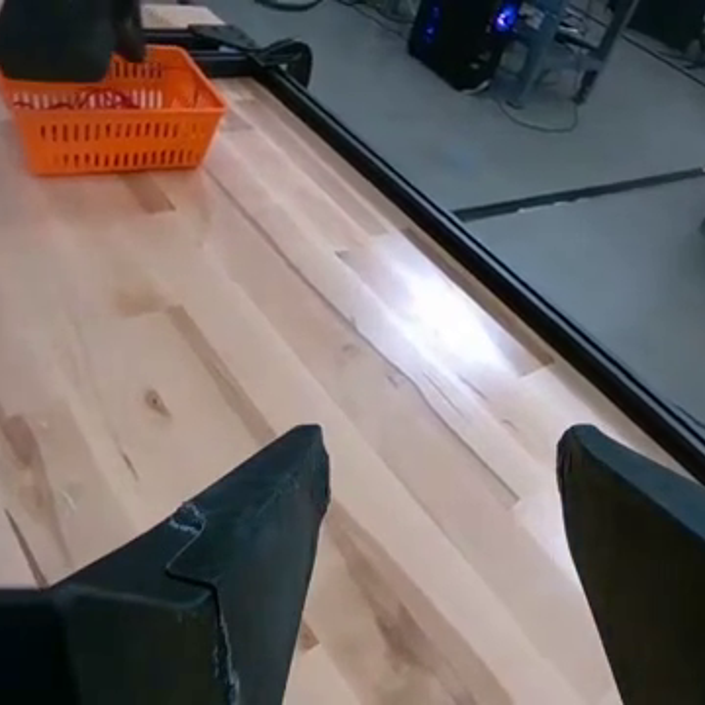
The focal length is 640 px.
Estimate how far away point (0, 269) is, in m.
0.382
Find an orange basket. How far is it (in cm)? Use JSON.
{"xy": [128, 124], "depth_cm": 45.4}
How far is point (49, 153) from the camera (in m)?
0.443
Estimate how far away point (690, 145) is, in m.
3.489
